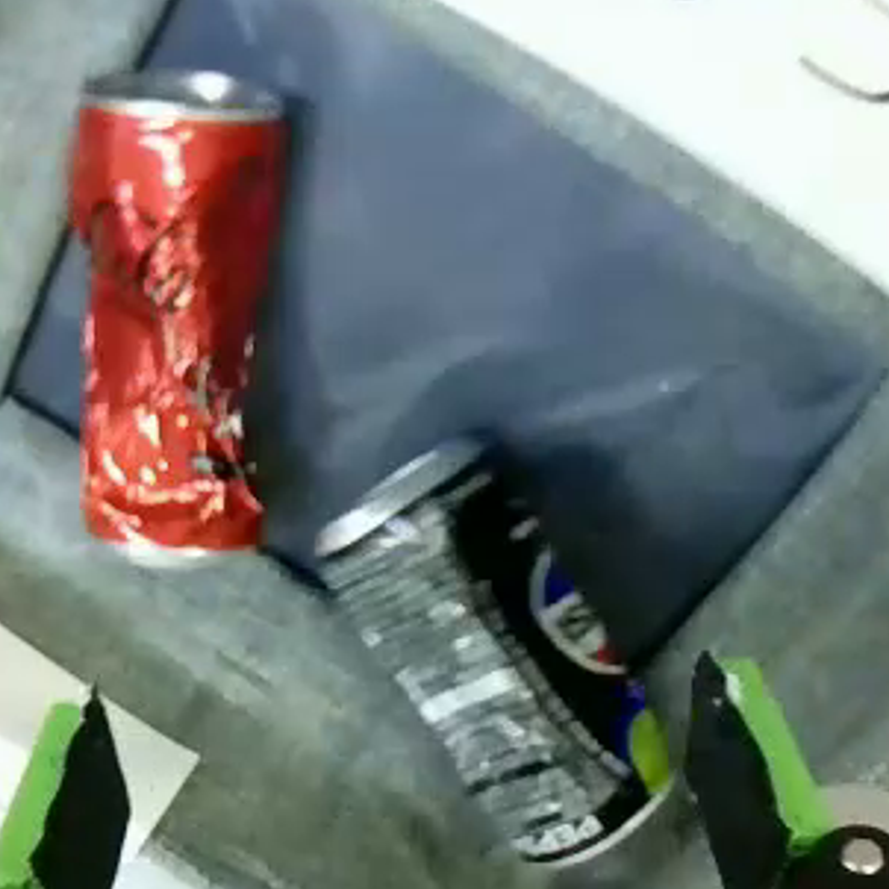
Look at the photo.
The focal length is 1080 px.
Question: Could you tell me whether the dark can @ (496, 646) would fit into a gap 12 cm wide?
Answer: yes

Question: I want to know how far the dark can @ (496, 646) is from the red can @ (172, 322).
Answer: It comes to 11.8 cm.

